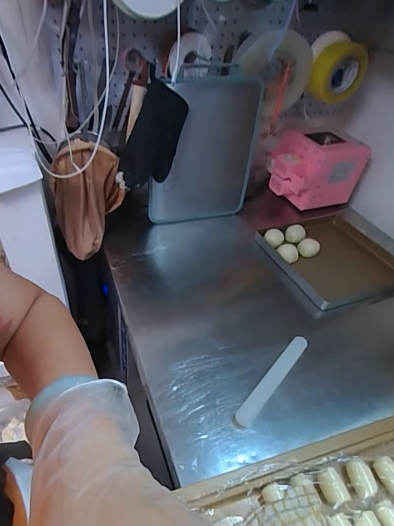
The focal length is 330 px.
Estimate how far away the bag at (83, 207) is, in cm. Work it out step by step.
Edges: (76, 139), (98, 251)
True size ≈ 28.4 cm
Size in pixels = √((98 − 76)² + (251 − 139)²) = 114 px
Distance = focal length × true size ÷ size in pixels = 330 × 28.4 ÷ 114 = 82.2 cm
